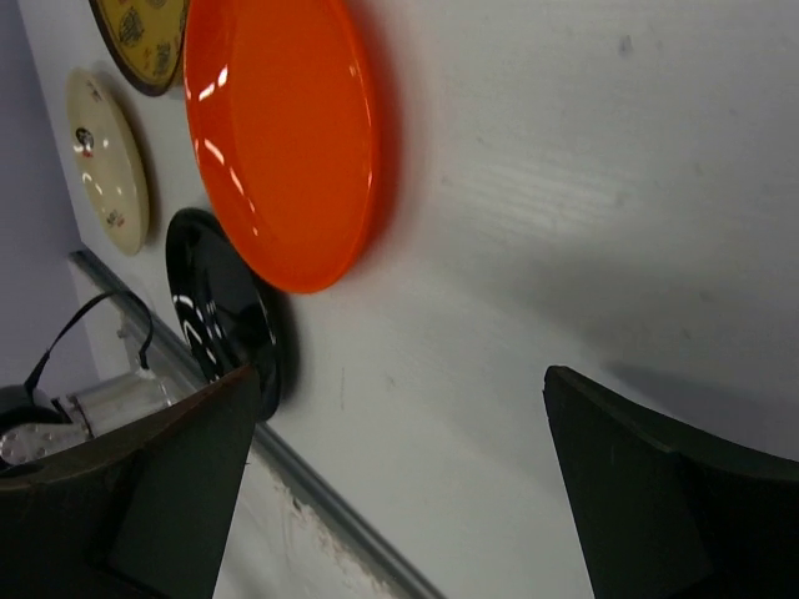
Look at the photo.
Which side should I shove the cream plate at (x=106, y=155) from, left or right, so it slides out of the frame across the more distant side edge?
Left

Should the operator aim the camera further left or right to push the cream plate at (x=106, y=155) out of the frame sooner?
Right

